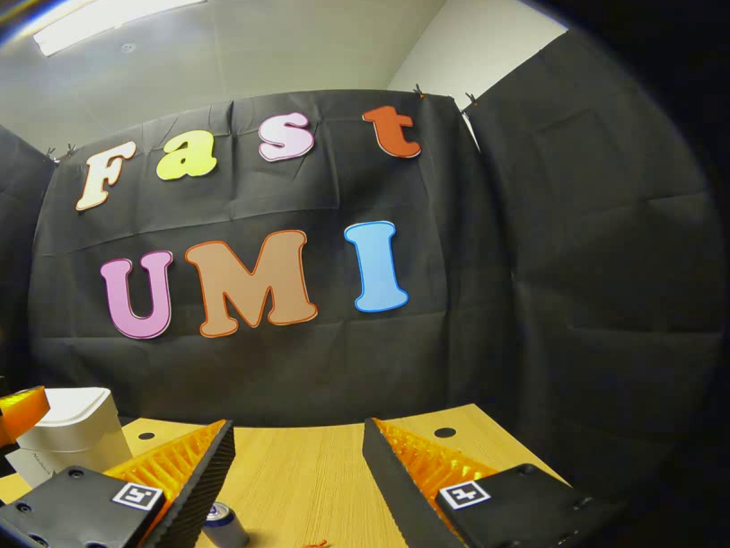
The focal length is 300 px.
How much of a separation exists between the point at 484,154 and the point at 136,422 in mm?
1599

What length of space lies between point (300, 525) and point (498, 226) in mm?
1066

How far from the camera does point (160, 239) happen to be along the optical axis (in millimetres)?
752

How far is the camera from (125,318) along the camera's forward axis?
0.678m

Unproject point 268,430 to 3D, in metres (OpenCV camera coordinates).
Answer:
(-0.246, 0.488, 0.676)

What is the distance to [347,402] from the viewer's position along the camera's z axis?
784mm

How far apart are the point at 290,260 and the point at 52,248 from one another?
32.86 inches

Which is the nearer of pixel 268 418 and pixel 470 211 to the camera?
pixel 268 418

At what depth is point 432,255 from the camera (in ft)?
2.894

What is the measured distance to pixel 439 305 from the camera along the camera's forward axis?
2.850 ft

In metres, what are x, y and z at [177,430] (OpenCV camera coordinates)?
(-0.516, 0.503, 0.602)

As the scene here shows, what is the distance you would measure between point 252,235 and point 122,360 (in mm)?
618

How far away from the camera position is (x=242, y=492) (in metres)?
0.379

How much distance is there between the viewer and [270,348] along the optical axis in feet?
2.508

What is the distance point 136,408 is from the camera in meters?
0.644

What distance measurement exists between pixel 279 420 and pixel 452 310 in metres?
0.639

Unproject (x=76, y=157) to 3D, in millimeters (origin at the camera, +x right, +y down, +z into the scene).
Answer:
(-1018, -595, 634)

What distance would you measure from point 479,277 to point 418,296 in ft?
0.742

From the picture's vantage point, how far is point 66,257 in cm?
59.2

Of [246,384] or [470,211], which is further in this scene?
[470,211]
